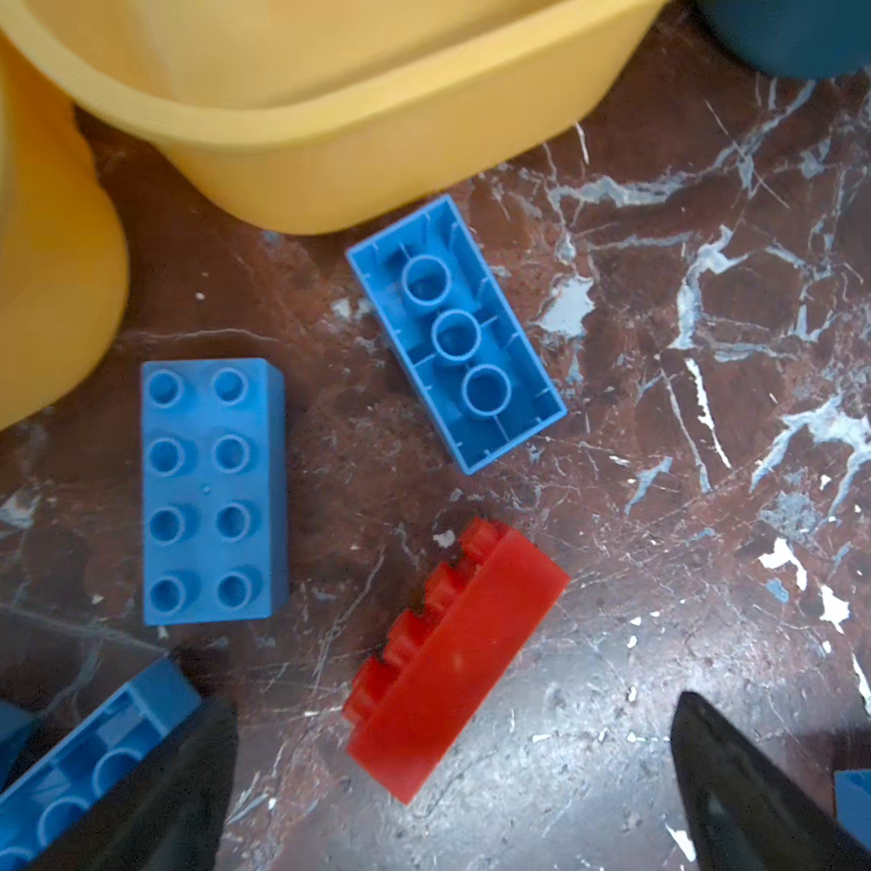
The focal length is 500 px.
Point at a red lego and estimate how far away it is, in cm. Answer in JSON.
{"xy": [419, 693], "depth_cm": 11.8}
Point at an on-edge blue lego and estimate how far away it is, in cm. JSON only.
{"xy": [458, 339], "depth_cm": 13.9}
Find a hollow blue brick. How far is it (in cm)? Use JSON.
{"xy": [54, 791], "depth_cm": 12.1}
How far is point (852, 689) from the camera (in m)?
0.158
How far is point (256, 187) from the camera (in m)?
0.113
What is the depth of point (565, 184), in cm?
16.1
